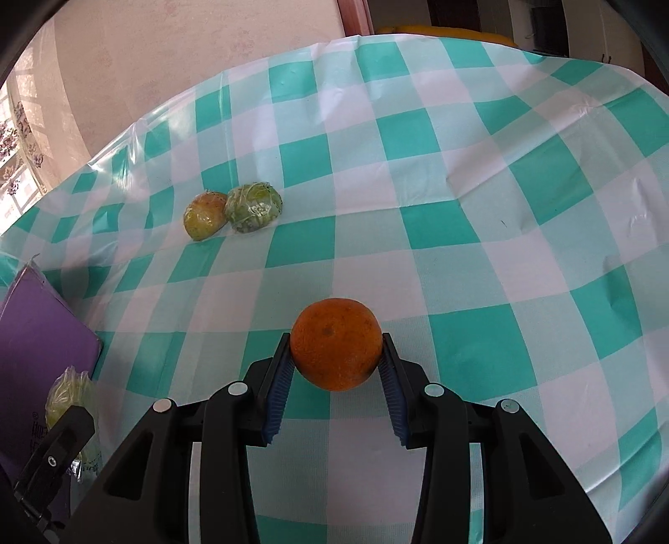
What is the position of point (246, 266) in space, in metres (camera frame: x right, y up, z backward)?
(-0.075, 0.010, -0.207)

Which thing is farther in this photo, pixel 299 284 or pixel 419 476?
pixel 299 284

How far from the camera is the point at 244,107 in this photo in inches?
10.06

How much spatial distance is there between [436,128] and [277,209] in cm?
18.5

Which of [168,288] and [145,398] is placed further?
[168,288]

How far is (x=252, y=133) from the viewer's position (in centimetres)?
26.4

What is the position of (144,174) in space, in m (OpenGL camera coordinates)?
(-0.302, 0.162, -0.299)

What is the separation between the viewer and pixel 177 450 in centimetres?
5.4

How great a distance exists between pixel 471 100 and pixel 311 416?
32.3 centimetres

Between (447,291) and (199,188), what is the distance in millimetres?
313

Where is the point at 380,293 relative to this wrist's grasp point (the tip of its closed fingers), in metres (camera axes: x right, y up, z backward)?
(0.027, 0.027, -0.034)

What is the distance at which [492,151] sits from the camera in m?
0.178

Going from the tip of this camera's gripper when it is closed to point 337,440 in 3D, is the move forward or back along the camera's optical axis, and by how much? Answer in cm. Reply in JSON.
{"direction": "back", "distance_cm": 2.1}

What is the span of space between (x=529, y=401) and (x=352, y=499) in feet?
0.334

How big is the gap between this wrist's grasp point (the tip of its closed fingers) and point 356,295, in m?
0.047

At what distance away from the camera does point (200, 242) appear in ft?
0.827

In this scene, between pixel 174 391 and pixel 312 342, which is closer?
pixel 312 342

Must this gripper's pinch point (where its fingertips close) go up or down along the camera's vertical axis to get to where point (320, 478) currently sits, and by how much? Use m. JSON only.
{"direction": "down", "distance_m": 0.060}

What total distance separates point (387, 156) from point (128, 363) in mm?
314

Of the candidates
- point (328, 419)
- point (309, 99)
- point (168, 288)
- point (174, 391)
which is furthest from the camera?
point (309, 99)

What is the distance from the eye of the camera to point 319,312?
0.109 metres

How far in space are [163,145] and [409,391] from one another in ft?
1.382

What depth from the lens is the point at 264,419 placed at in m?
0.068

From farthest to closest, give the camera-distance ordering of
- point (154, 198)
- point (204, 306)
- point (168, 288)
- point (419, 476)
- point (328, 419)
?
point (154, 198), point (168, 288), point (204, 306), point (328, 419), point (419, 476)

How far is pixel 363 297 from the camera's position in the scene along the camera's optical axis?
16.4cm

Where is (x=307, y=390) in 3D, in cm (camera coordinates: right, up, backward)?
(-1.5, -6.1, -12.9)

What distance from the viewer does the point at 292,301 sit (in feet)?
0.568
